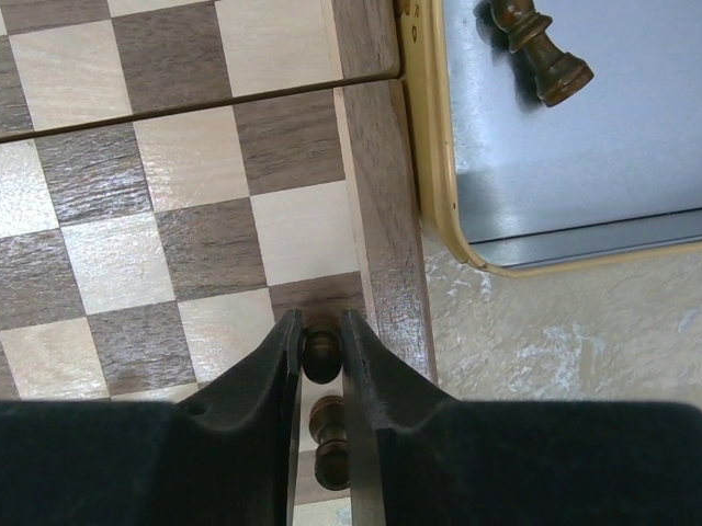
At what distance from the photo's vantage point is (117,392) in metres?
0.16

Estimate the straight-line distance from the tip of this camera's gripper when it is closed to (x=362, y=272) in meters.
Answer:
0.02

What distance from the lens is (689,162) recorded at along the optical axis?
182mm

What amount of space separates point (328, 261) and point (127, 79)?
0.269 feet

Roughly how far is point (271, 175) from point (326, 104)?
2.7 cm

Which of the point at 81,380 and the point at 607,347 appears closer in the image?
the point at 81,380

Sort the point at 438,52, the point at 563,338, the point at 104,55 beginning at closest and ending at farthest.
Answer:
the point at 438,52 < the point at 104,55 < the point at 563,338

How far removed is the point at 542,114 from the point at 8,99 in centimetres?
17.5

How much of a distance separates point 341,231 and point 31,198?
0.10 meters

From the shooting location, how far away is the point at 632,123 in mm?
177

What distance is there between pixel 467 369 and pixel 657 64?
5.17 inches

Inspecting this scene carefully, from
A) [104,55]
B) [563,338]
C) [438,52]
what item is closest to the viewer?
[438,52]

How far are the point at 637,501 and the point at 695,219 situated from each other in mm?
195

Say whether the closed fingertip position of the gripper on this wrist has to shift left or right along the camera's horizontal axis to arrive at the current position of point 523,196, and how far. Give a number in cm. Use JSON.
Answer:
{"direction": "right", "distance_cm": 7.3}

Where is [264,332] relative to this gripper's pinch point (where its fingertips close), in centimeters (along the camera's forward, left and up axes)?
(1.0, 2.0, -0.6)

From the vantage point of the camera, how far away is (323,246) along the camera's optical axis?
0.507 ft

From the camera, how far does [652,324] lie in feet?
0.65

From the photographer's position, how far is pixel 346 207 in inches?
6.01

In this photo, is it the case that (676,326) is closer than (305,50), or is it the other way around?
(305,50)

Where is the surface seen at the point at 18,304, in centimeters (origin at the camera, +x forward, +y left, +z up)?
(14.9, 10.9, -1.3)

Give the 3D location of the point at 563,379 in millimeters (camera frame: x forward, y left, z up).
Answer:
(200, -88, -48)

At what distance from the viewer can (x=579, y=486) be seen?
0.102 ft

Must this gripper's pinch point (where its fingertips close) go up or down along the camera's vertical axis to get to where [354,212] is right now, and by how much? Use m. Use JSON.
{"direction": "up", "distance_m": 0.034}

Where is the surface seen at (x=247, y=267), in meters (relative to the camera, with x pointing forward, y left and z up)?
(0.154, 0.034, -0.002)

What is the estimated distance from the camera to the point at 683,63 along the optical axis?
0.17 meters

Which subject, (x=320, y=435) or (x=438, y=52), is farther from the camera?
(x=320, y=435)

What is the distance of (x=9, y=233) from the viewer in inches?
5.69
